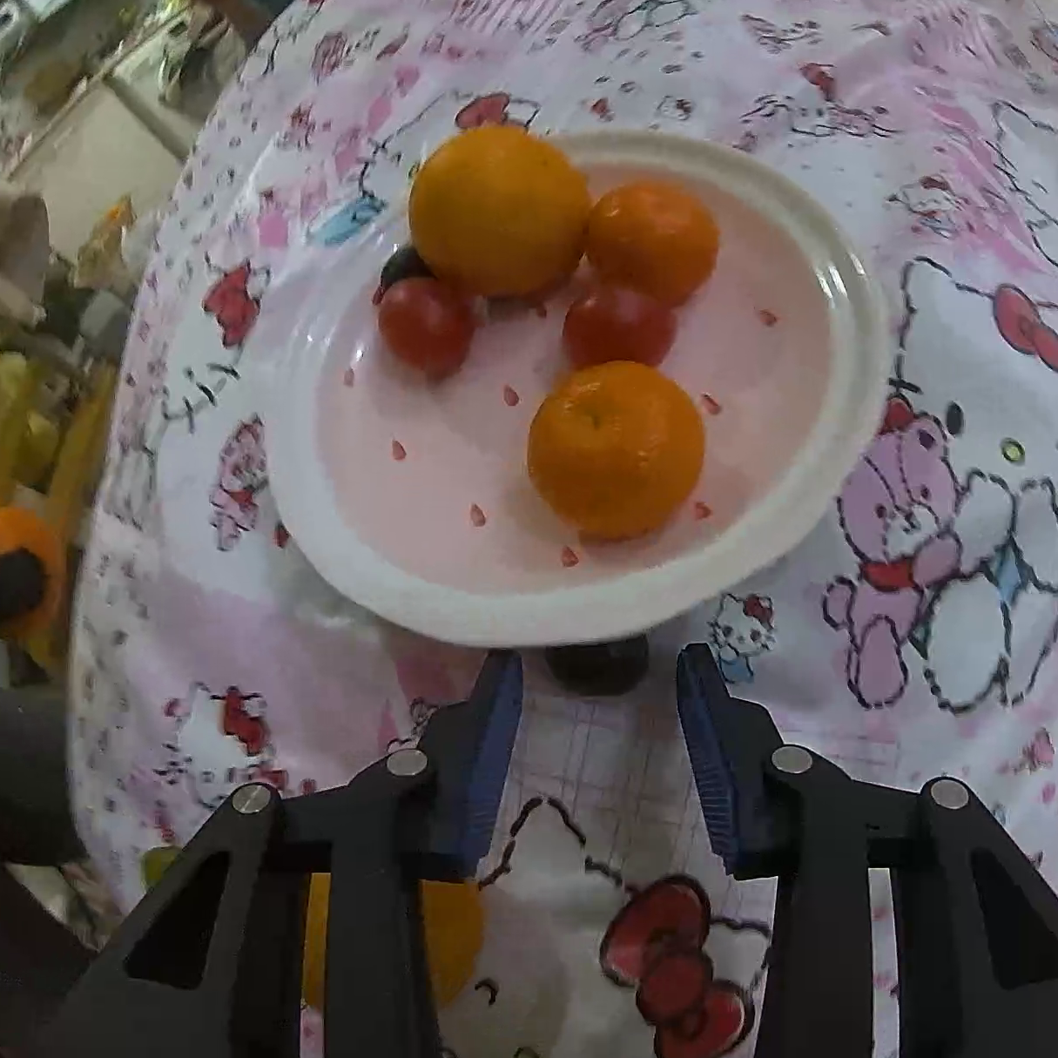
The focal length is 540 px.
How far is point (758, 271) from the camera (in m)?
0.161
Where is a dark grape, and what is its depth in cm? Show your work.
Pixel: (595, 666)
Edge pixels: (552, 676), (649, 662)
Size in pixels = √((649 - 552)² + (676 - 662)²) = 98 px
True size ≈ 2.5 cm
Depth = focal length · true size / size in pixels = 540 · 2.5 / 98 = 13.8 cm
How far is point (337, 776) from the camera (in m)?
0.142
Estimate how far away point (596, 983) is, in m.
0.103
